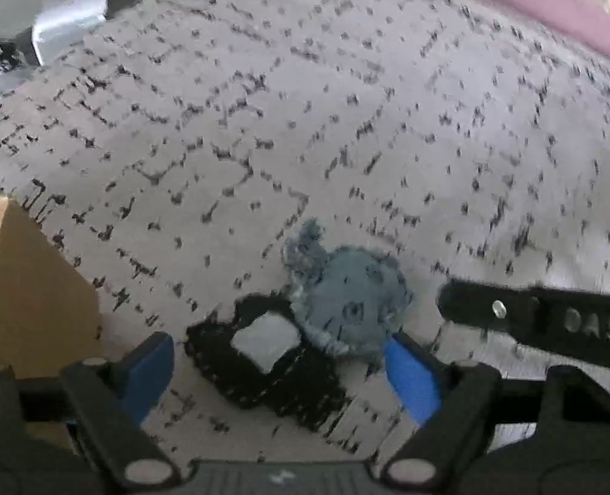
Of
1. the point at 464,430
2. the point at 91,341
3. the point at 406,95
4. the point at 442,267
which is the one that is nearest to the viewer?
the point at 464,430

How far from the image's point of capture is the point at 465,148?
276mm

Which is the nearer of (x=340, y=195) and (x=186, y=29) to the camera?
(x=340, y=195)

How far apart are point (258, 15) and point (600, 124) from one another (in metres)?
0.297

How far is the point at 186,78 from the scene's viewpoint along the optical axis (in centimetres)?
29.8

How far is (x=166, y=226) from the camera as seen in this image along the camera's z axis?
239mm

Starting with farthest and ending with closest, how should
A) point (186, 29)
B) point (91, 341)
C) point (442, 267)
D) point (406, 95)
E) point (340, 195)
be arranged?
point (186, 29) → point (406, 95) → point (340, 195) → point (442, 267) → point (91, 341)

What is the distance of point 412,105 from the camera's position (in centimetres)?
29.2

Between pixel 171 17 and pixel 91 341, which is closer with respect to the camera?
pixel 91 341

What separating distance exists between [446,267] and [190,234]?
0.138m

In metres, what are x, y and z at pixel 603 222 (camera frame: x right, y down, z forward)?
(0.197, -0.015, 0.249)

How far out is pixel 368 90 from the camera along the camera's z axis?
297mm

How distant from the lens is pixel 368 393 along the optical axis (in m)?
0.194

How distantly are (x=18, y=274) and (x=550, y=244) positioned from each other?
26.7 cm

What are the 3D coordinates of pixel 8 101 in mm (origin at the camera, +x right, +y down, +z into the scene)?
(-226, -111, 276)

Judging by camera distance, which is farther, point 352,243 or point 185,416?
point 352,243

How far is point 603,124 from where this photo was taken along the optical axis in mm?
299

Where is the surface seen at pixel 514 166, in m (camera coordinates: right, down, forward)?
(0.139, -0.052, 0.271)

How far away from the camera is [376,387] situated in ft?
0.640

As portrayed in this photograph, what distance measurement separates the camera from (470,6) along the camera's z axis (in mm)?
357

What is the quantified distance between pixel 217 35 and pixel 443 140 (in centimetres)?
19.2

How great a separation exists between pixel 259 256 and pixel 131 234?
7.3 centimetres

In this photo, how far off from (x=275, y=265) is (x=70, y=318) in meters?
0.107
